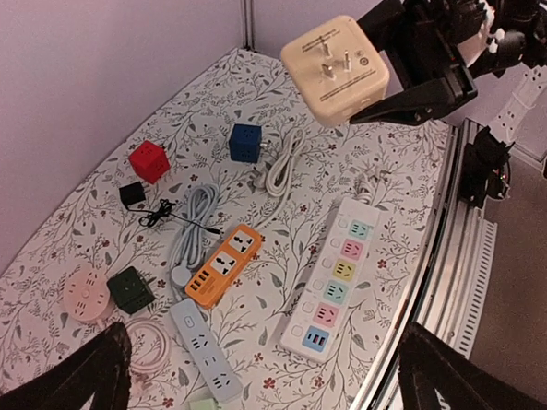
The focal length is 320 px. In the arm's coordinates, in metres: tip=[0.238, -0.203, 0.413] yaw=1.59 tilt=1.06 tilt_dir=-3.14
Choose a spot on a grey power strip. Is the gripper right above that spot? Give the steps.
Grey power strip: pixel (224, 384)
Where the gripper would land: (259, 374)
Offset right in the image ≈ -0.050 m
Offset up in the image ≈ -0.018 m
Image right, in the arm's axes = (cos(yaw), sin(yaw)) = (cos(1.59), sin(1.59)) = (-0.019, 1.000)
Image up, in the arm's axes = (-sin(yaw), cos(yaw)) = (-1.000, -0.019)
Move = offset right * image right + offset up * image up = -0.050 * (-0.019, 1.000) + (-0.018) * (-1.000, -0.019) = (0.019, -0.050) m
Goal = tip + move = (0.238, -0.203) + (0.019, -0.050) = (0.257, -0.253) m
Distance to move = sqrt(0.019^2 + (-0.050)^2) = 0.053 m
Lined up (within 0.02 m)? 0.053 >= 0.02, so no
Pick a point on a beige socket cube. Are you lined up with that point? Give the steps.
Beige socket cube: pixel (337, 69)
Where the gripper would land: (259, 374)
Offset right in the image ≈ 0.046 m
Offset up in the image ≈ 0.157 m
Image right, in the arm's axes = (cos(yaw), sin(yaw)) = (cos(1.59), sin(1.59)) = (-0.019, 1.000)
Image up, in the arm's axes = (-sin(yaw), cos(yaw)) = (-1.000, -0.019)
Move = offset right * image right + offset up * image up = 0.046 * (-0.019, 1.000) + 0.157 * (-1.000, -0.019) = (-0.158, 0.043) m
Goal = tip + move = (0.238, -0.203) + (-0.158, 0.043) = (0.080, -0.160) m
Distance to move = sqrt((-0.158)^2 + 0.043^2) = 0.164 m
Lined up (within 0.02 m)? 0.164 >= 0.02, so no
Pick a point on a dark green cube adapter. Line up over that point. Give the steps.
Dark green cube adapter: pixel (132, 294)
Where the gripper would land: (259, 374)
Offset right in the image ≈ -0.202 m
Offset up in the image ≈ 0.110 m
Image right, in the arm's axes = (cos(yaw), sin(yaw)) = (cos(1.59), sin(1.59)) = (-0.019, 1.000)
Image up, in the arm's axes = (-sin(yaw), cos(yaw)) = (-1.000, -0.019)
Move = offset right * image right + offset up * image up = -0.202 * (-0.019, 1.000) + 0.110 * (-1.000, -0.019) = (-0.106, -0.204) m
Goal = tip + move = (0.238, -0.203) + (-0.106, -0.204) = (0.132, -0.407) m
Distance to move = sqrt((-0.106)^2 + (-0.204)^2) = 0.230 m
Lined up to begin with (within 0.02 m)? 0.230 >= 0.02, so no
